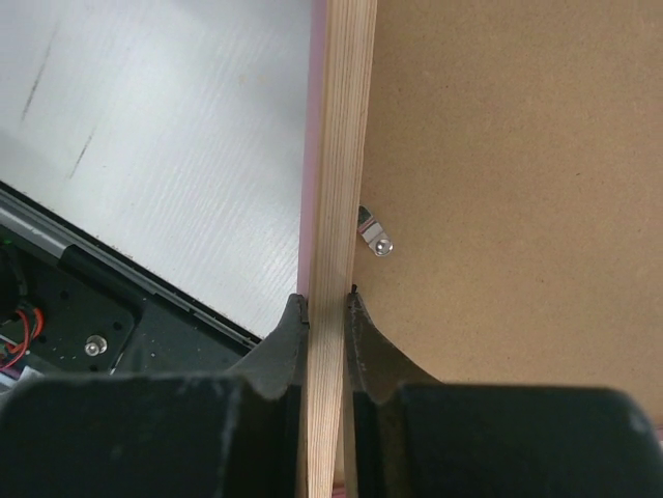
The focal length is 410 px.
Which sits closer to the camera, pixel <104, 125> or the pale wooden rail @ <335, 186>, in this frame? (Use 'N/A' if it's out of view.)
pale wooden rail @ <335, 186>

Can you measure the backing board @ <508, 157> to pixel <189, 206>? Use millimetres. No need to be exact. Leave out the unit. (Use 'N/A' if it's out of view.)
185

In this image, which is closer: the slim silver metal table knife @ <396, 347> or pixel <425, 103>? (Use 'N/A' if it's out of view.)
N/A

